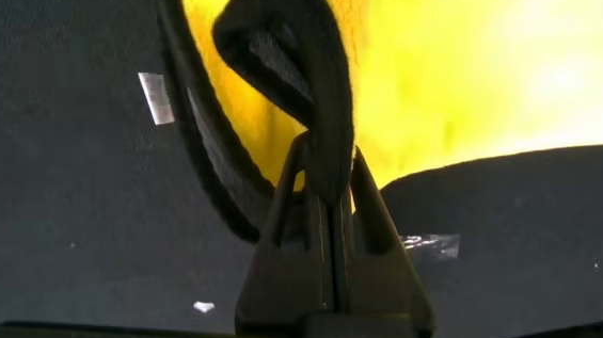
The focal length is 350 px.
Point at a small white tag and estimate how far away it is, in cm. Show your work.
Position in the image: (152, 80)
Opposite edges: (150, 73), (166, 123)
Size in the image = √((166 − 150)² + (123 − 73)²) = 52 px
True size ≈ 2.9 cm
Depth = focal length × true size / size in the image = 350 × 2.9 / 52 = 19.5 cm
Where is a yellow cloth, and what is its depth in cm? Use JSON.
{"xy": [493, 65], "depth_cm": 19.5}
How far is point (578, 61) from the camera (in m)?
0.195
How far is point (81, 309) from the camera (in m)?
0.270
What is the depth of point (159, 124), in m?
0.202
